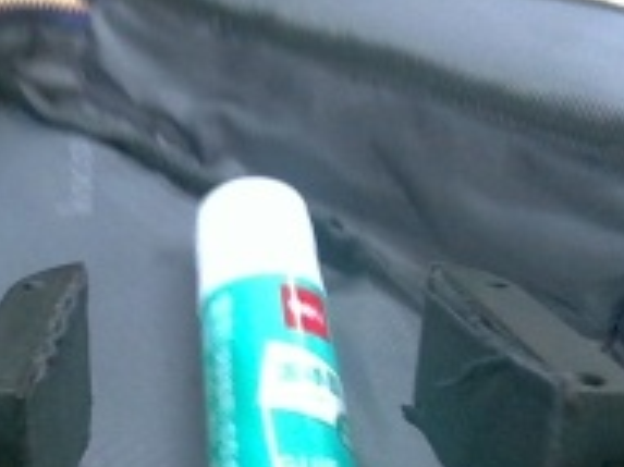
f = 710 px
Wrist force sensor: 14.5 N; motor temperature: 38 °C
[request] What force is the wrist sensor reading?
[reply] The wrist force sensor reads 14.5 N.
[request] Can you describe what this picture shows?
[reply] A teal tube with a white cap lies in what looks like a grey fabric case, with two dark gripper jaws at either side of the view.
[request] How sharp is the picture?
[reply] Rather blurry and soft
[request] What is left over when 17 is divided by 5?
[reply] The remainder is 2.
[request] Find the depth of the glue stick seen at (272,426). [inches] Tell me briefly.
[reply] 4.5 in, roughly.
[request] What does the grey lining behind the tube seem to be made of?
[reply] Fabric
